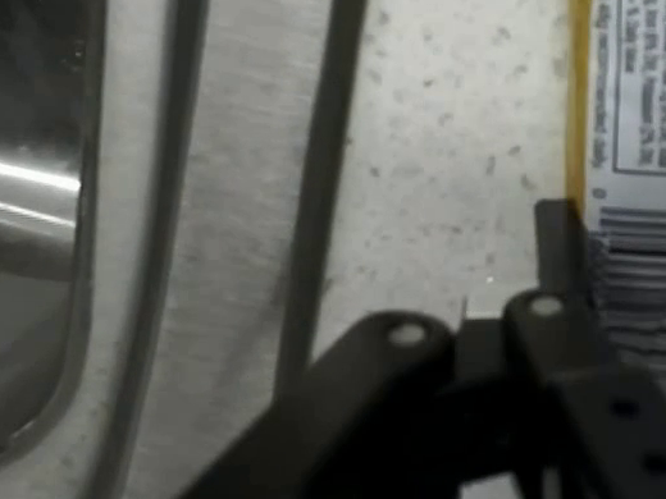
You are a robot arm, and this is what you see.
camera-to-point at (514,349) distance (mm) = 119
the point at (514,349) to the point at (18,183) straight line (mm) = 213
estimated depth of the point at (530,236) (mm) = 180
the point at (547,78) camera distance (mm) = 169
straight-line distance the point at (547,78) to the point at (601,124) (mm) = 21
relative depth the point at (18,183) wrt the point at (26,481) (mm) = 72
